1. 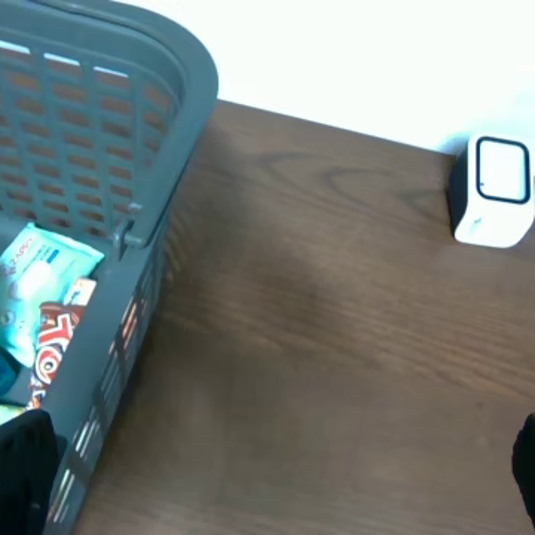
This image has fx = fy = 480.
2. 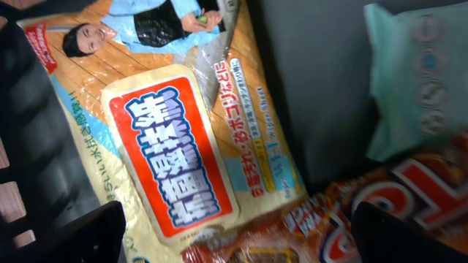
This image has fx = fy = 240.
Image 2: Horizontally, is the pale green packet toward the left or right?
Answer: right
